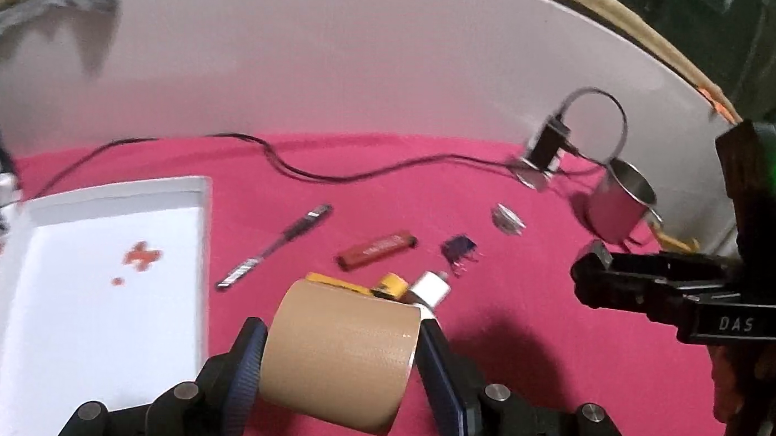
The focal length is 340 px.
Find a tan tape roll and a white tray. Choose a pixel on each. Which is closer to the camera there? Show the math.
Tan tape roll: at (339, 351), depth ≈ 10.7 cm
White tray: at (64, 339), depth ≈ 23.9 cm
Comparison: 10.7 < 23.9
Closer: tan tape roll
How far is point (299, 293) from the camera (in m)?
0.121
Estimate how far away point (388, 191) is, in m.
0.394
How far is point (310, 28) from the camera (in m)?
0.337
